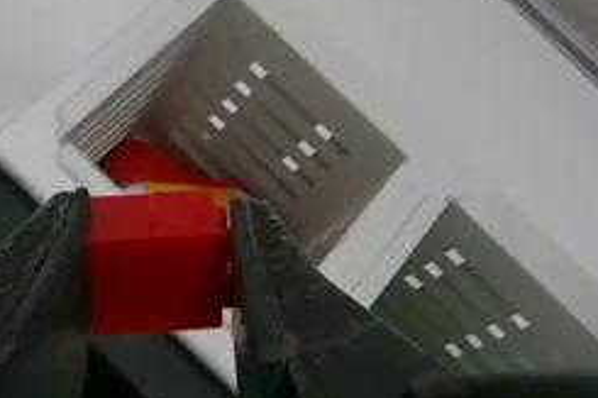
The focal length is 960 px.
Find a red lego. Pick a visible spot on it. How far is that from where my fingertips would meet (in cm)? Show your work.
Where the fingertips would meet: at (157, 218), depth ≈ 14.9 cm
Red lego: at (154, 260), depth ≈ 13.8 cm
Forward = object depth - fingertip depth = 13.8 - 14.9 = -1.1 cm
Right of the fingertips ≈ 0.0 cm
Down from the fingertips ≈ 0.5 cm
Total distance = sqrt(forward^2 + right^2 + down^2) = sqrt((-1.1)^2 + 0.0^2 + 0.5^2) = 1.2 cm
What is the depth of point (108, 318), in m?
0.140
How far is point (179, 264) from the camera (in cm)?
13.9
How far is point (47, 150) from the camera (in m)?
0.246
